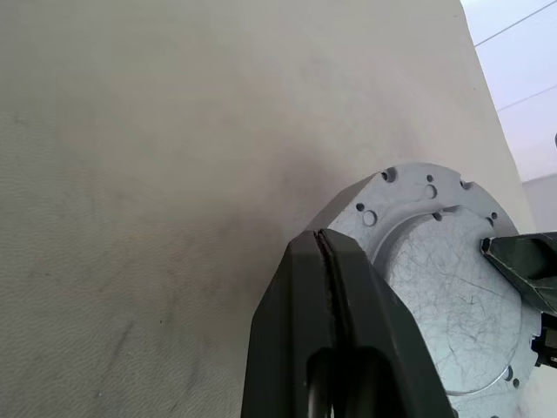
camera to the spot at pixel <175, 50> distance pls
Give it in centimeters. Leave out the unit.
13.4
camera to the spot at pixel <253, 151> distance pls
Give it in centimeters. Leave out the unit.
14.4
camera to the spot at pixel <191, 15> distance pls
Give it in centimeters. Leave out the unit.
14.4
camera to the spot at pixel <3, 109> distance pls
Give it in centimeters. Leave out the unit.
9.1
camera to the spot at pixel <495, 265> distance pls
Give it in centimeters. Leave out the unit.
11.5
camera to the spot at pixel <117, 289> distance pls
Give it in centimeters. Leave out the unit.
9.5
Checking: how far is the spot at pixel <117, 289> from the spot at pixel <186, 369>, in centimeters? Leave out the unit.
3.1
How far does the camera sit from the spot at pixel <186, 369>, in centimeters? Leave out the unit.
10.0
